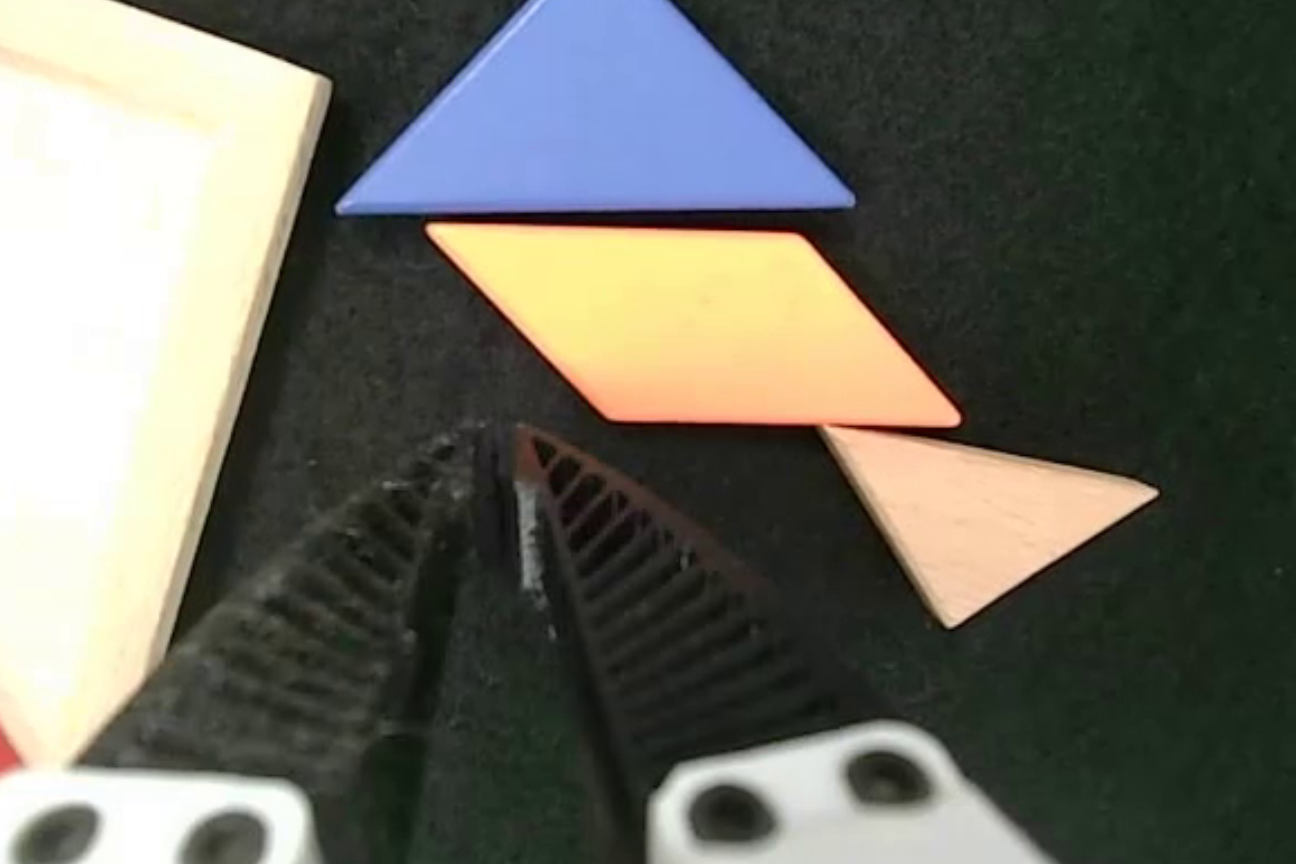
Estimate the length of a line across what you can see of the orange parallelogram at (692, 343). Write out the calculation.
True size ≈ 2.6 cm
Endpoints: (690, 421), (695, 229)
Apparent size = √((695 - 690)² + (421 - 229)²) = 192 px
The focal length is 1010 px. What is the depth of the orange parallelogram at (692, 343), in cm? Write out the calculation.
Depth = focal length × true size / apparent size = 1010 × 2.6 / 192 = 13.7 cm
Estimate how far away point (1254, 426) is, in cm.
15.0
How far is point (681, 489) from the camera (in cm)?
14.7
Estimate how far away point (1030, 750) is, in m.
0.156
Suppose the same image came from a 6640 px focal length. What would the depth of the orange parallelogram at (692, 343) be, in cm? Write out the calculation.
Depth = focal length × true size / apparent size = 6640 × 2.6 / 192 = 89.9 cm
